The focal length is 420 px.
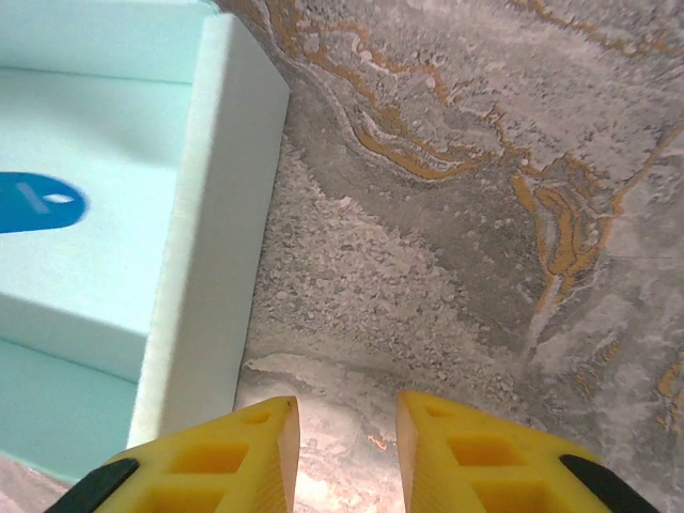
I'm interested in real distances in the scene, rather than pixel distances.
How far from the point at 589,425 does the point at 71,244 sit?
0.167 metres

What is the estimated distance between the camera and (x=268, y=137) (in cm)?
11.4

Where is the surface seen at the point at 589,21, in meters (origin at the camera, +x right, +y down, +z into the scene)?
(0.061, -0.059, 0.103)

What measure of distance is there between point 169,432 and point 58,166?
0.358 ft

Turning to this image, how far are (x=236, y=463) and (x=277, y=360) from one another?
0.052m

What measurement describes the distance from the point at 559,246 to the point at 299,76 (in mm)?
86

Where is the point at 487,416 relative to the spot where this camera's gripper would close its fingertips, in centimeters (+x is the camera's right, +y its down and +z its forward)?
(2.6, -0.6, -1.6)

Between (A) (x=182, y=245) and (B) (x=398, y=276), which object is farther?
(B) (x=398, y=276)

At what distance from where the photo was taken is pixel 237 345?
0.121 m

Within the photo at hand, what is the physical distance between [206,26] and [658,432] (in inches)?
5.34

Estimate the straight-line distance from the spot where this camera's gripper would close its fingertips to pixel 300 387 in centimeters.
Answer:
3.1

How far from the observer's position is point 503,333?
10.7 centimetres

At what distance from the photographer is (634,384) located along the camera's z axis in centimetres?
9.9

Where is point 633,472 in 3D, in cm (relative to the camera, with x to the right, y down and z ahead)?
(6.9, 5.2, 9.9)

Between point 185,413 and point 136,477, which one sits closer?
point 136,477

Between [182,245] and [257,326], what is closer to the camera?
[182,245]

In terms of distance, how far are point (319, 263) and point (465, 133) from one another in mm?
54

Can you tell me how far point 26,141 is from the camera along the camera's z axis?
0.150 meters

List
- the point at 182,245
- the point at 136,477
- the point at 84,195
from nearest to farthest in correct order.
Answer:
the point at 136,477 → the point at 182,245 → the point at 84,195

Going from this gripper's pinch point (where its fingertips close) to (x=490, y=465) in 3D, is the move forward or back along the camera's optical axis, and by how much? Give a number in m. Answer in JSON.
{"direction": "back", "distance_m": 0.021}

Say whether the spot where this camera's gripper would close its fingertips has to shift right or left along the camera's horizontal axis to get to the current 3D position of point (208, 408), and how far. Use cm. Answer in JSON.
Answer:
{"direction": "left", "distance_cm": 3.6}

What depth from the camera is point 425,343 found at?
0.112 meters

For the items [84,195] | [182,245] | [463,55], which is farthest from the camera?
[84,195]

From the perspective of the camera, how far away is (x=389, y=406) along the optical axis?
0.376 ft

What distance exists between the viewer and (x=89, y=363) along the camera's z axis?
14.0 centimetres

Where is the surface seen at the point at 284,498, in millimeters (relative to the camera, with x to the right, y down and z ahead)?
(-11, 45, 77)

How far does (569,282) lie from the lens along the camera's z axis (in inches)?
4.06
